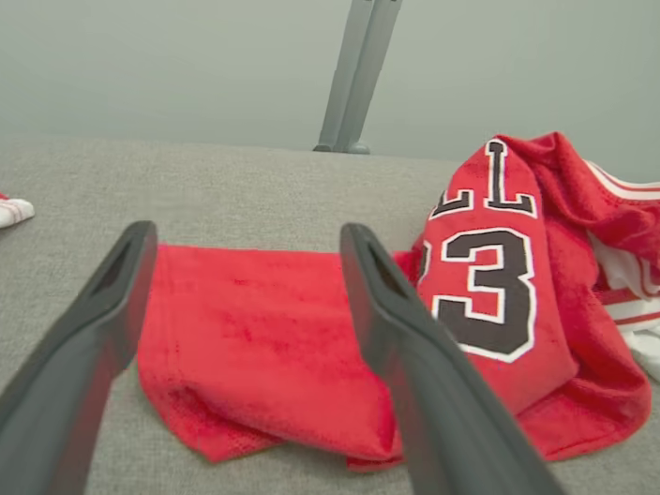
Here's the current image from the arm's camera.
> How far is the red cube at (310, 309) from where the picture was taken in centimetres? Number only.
Not found
